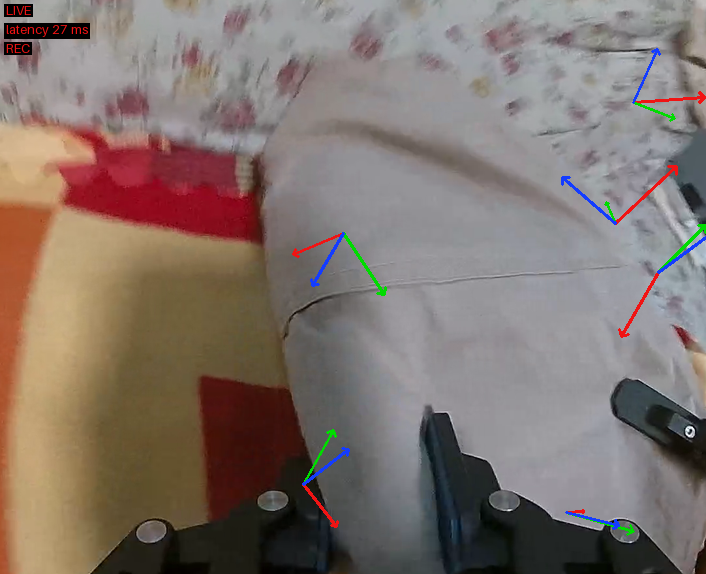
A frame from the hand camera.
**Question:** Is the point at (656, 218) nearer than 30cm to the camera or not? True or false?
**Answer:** false

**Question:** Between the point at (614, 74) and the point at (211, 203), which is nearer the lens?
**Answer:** point at (211, 203)

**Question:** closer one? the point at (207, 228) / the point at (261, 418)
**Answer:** point at (261, 418)

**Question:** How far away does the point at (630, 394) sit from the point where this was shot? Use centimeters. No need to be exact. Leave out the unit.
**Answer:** 14

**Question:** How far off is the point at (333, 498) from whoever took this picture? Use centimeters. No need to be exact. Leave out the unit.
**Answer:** 9

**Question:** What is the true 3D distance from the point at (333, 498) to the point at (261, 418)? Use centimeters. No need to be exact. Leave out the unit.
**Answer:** 9

